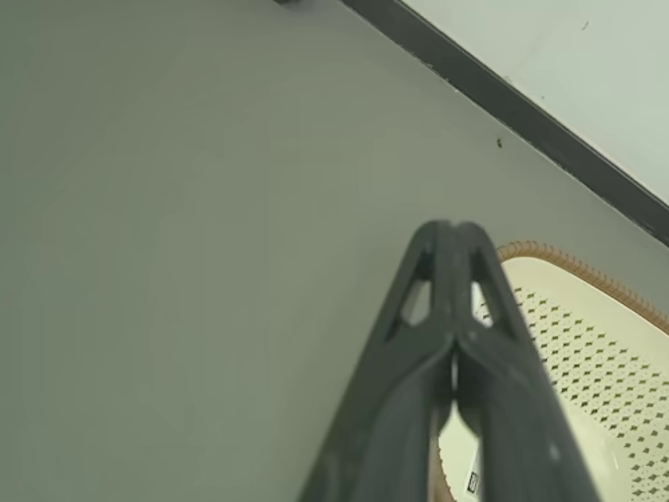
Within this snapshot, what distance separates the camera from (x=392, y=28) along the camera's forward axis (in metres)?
0.759

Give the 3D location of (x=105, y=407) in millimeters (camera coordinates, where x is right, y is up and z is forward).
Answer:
(-155, -107, 481)

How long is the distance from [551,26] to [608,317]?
335 millimetres

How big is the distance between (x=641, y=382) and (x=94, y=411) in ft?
1.461

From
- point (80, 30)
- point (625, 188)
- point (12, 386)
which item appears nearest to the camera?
point (12, 386)

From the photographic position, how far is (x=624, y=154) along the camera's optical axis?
2.397 feet

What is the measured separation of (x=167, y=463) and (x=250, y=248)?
0.185m

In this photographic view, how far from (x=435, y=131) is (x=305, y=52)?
0.545ft

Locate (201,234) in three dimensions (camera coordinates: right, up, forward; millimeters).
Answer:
(-108, 14, 567)

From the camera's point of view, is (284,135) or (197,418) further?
(284,135)

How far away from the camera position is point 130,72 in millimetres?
616

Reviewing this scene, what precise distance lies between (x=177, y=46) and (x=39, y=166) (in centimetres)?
18.5

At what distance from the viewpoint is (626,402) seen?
57.7cm

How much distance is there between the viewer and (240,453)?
0.497 metres

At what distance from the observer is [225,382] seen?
1.697 ft

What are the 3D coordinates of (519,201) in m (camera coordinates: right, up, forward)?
(0.213, 0.057, 0.726)

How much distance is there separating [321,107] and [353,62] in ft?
0.287

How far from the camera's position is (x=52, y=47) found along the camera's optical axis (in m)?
0.598

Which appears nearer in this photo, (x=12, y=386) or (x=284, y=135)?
(x=12, y=386)

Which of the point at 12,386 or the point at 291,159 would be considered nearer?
the point at 12,386

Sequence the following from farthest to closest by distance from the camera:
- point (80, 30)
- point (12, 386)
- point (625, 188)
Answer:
point (625, 188), point (80, 30), point (12, 386)

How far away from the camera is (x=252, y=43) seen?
2.256ft

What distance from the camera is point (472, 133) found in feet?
2.461
